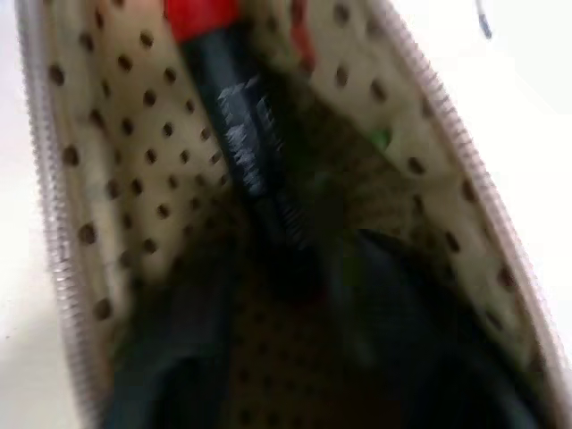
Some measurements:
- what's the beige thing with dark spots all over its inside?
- an open fabric pouch
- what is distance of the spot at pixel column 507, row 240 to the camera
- 6.1 cm.
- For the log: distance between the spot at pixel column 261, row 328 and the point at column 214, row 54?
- 7.9 cm.
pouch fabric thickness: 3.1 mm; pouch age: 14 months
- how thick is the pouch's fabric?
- 3.1 mm
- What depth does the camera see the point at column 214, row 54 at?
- 9.4 cm.
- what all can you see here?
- an open dotted pouch on a pale surface, a black and red pen-like item inside it, and blurry dark gripper fingers.
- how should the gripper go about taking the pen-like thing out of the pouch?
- grip it gently around the barrel and pull it out lengthwise so it doesn't snag on the fabric.
